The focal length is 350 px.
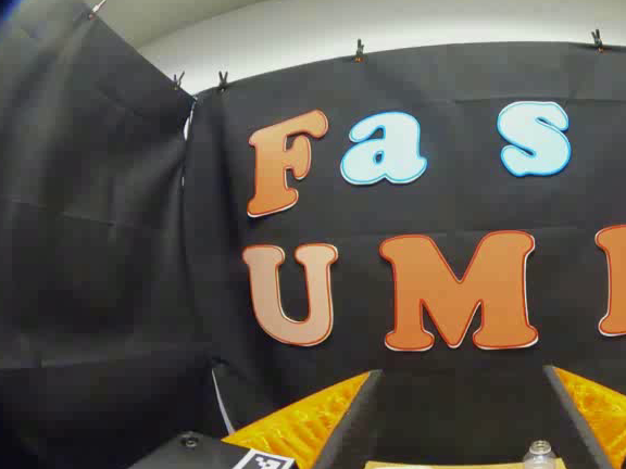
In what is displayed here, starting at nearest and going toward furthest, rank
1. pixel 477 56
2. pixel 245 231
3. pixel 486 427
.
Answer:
pixel 486 427, pixel 477 56, pixel 245 231

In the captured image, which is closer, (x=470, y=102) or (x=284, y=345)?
(x=470, y=102)

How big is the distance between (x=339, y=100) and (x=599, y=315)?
1002mm

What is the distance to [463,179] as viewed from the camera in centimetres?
77.0

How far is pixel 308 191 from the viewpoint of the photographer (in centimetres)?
99.2

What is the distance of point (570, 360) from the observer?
0.580m

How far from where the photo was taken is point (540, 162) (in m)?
0.682

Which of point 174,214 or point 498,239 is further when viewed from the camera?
point 174,214

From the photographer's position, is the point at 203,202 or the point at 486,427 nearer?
the point at 486,427

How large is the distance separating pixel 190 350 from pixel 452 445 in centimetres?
86.5

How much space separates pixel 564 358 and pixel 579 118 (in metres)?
0.709

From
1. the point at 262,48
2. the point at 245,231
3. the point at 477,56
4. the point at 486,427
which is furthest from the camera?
the point at 262,48

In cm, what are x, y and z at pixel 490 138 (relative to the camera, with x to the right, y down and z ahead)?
(42.9, -28.0, 75.3)

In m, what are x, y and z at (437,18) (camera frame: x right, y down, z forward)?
(0.425, -1.056, 1.159)

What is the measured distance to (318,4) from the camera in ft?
4.588

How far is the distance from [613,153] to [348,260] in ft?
2.461

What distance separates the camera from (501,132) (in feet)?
2.443

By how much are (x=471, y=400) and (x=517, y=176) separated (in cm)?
63.8

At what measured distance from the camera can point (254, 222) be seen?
42.78 inches

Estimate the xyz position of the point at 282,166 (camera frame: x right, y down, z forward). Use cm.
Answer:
(-10.4, -22.8, 105.4)

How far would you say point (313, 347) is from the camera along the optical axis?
913mm

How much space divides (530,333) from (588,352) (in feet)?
0.507

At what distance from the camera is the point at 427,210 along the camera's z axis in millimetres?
797
